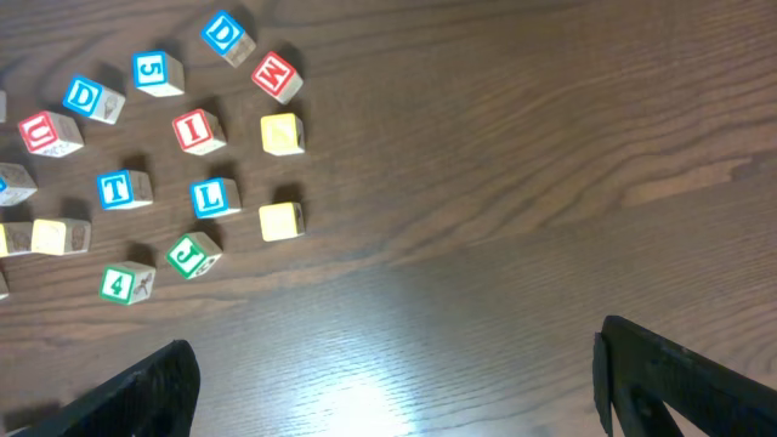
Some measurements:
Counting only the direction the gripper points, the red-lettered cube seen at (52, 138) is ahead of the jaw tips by 28 cm.
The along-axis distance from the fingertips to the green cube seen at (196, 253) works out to 23 cm.
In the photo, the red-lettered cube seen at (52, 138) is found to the left of the gripper.
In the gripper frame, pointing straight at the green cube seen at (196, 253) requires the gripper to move down.
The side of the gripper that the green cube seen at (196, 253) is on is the left.
